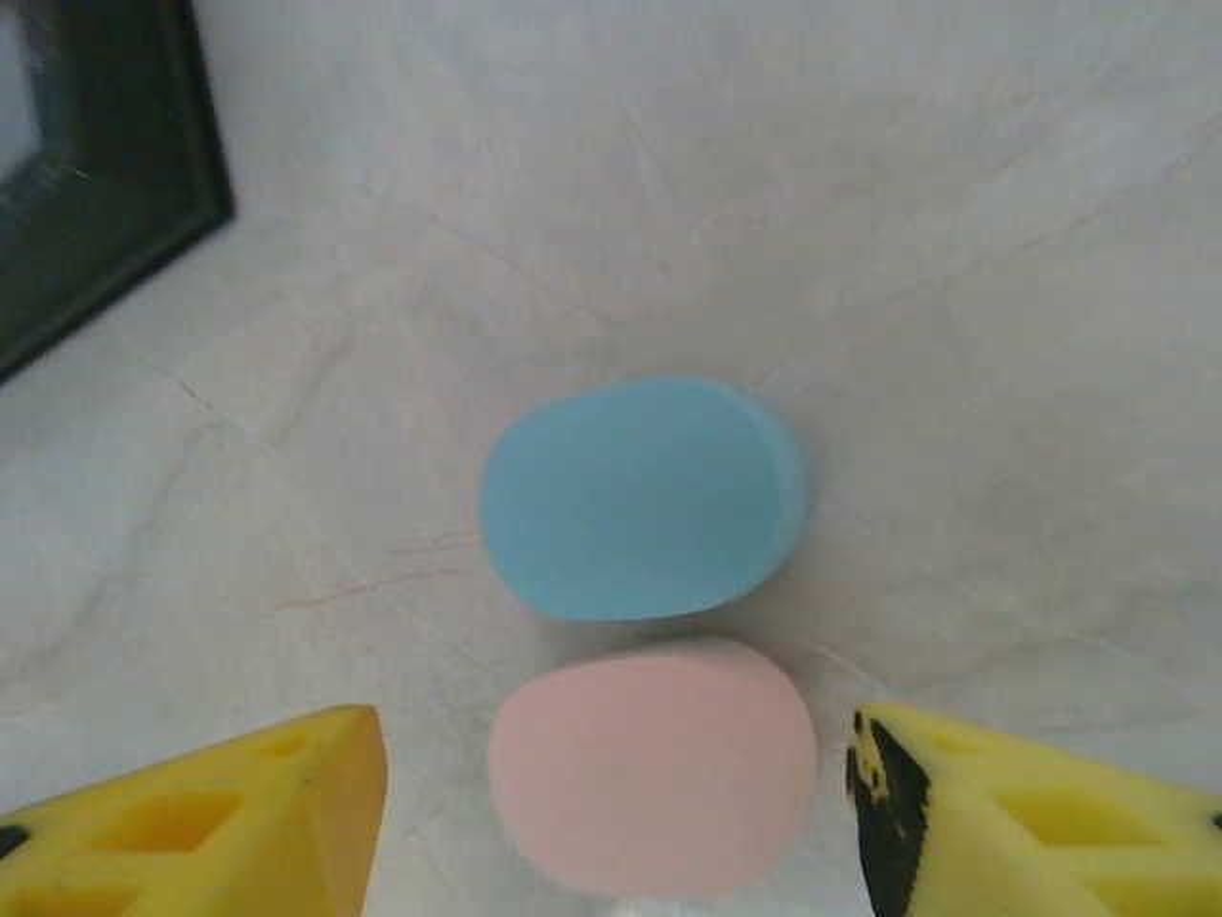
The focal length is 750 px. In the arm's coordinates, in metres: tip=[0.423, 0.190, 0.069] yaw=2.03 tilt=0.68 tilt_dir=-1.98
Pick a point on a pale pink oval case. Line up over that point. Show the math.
Pale pink oval case: at (652, 772)
Spot straight below the gripper: (706, 684)
Offset right in the picture ≈ -0.010 m
Offset up in the picture ≈ -0.015 m
Picture right, in the arm's axes = (cos(yaw), sin(yaw)) = (cos(2.03), sin(2.03)) = (-0.443, 0.896)
Picture up, in the arm's axes = (-sin(yaw), cos(yaw)) = (-0.896, -0.443)
Move = offset right × picture right + offset up × picture up = -0.010 × (-0.443, 0.896) + (-0.015) × (-0.896, -0.443) = (0.018, -0.002) m
Goal = tip + move = (0.423, 0.190) + (0.018, -0.002) = (0.441, 0.188) m
Length of the move = √(0.018² + (-0.002)²) = 0.018 m
Lined up already (within 0.02 m)? 0.018 < 0.02, so yes
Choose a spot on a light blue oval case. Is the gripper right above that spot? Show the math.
Light blue oval case: at (638, 501)
Spot straight below the gripper: (706, 684)
Offset right in the picture ≈ -0.012 m
Offset up in the picture ≈ 0.030 m
Picture right, in the arm's axes = (cos(yaw), sin(yaw)) = (cos(2.03), sin(2.03)) = (-0.443, 0.896)
Picture up, in the arm's axes = (-sin(yaw), cos(yaw)) = (-0.896, -0.443)
Move = offset right × picture right + offset up × picture up = -0.012 × (-0.443, 0.896) + 0.030 × (-0.896, -0.443) = (-0.022, -0.024) m
Goal = tip + move = (0.423, 0.190) + (-0.022, -0.024) = (0.401, 0.166) m
Length of the move = √((-0.022)² + (-0.024)²) = 0.033 m
Lined up (within 0.02 m)? 0.033 ≥ 0.02, so no
